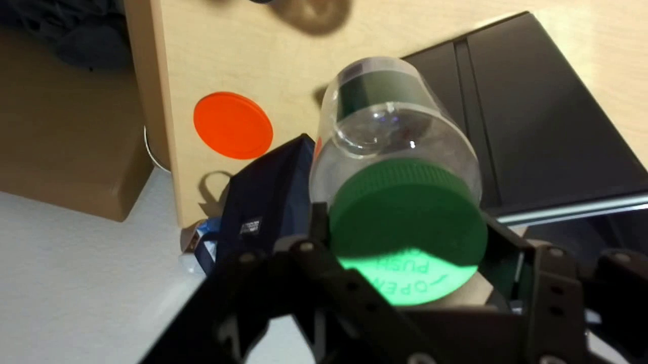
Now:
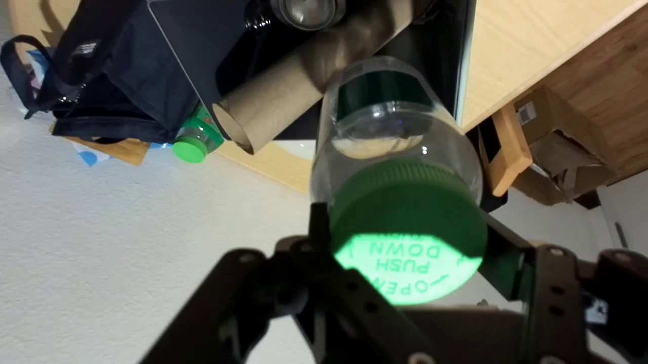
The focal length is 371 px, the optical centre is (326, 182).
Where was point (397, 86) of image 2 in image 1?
moved
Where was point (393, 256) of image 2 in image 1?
moved
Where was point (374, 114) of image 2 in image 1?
moved
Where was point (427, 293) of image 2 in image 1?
moved
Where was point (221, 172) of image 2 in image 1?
hidden
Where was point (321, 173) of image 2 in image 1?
moved
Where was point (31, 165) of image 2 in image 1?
hidden
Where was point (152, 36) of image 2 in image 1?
[302, 208]
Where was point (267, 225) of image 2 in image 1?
hidden
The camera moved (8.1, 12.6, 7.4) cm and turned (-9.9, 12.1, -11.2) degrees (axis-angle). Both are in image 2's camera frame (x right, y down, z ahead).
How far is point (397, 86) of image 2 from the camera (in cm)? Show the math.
Same point in image 1: it moved, so can't triangulate
Estimated depth ≈ 18.0 cm
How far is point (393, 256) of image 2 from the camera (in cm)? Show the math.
Same point in image 1: it moved, so can't triangulate
Estimated depth ≈ 13.4 cm
